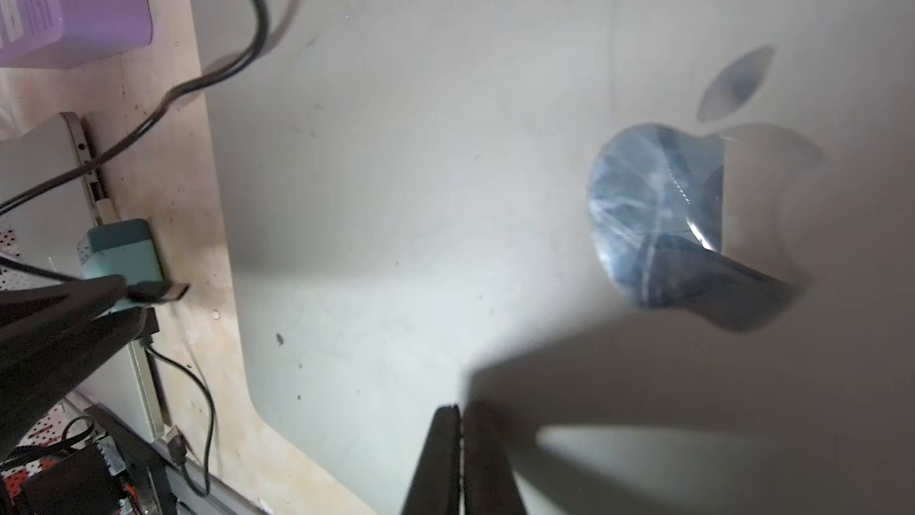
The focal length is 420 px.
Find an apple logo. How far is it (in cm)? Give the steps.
Pixel: (685, 195)
Edge pixels: (690, 311), (710, 135)
Size in pixels = √((710 - 690)² + (311 - 135)²) = 177 px
Physical size ≈ 2.6 cm
Depth = focal length · physical size / size in pixels = 420 · 2.6 / 177 = 6.2 cm
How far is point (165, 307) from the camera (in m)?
0.247
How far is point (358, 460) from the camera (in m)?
0.133
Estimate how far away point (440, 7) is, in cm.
8.2
